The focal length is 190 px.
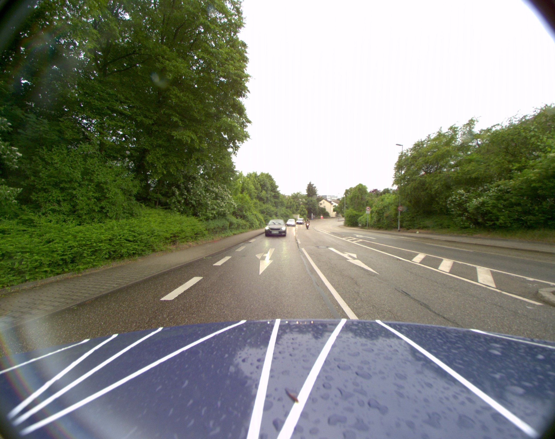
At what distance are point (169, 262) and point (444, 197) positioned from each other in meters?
20.5

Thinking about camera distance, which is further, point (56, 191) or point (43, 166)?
point (43, 166)

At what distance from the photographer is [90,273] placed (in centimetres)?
557

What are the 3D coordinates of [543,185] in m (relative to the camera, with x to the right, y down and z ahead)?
(13.62, -1.86, 10.03)

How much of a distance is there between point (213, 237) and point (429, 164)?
64.6ft

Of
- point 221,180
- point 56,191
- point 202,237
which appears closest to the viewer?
point 56,191

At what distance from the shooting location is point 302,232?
25.2m

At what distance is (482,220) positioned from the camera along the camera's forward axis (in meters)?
14.1

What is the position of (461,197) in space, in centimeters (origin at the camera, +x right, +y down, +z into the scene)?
(1337, -179, 1424)

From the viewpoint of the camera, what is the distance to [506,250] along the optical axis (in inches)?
421

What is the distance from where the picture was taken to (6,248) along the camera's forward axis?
412 centimetres

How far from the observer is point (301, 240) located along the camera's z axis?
15.6m

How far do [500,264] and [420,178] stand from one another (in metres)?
12.8

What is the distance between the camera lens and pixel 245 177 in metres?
39.8

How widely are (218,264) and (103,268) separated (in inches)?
134

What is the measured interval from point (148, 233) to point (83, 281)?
8.53 ft

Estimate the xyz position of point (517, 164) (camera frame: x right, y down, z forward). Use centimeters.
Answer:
(1440, -344, 1173)

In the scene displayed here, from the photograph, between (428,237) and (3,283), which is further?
(428,237)

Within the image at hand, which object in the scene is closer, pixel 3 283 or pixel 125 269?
pixel 3 283

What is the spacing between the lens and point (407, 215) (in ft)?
73.4

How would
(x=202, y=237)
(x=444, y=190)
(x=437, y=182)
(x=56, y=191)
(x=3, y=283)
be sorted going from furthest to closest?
(x=437, y=182), (x=444, y=190), (x=202, y=237), (x=56, y=191), (x=3, y=283)

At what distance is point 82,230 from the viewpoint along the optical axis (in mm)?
5899

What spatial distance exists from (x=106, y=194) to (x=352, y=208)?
49560mm
